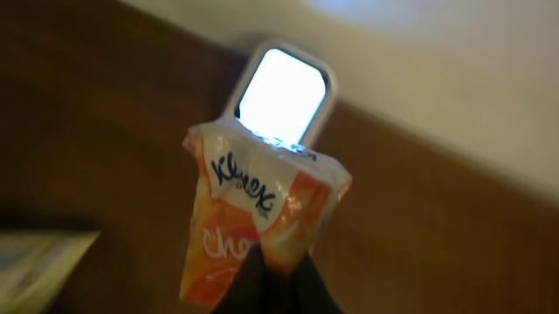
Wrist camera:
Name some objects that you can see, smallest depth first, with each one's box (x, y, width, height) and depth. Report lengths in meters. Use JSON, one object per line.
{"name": "yellow plastic packet", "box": [0, 229, 99, 85], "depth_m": 0.245}
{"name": "white smartphone", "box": [224, 40, 112, 107], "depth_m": 0.284}

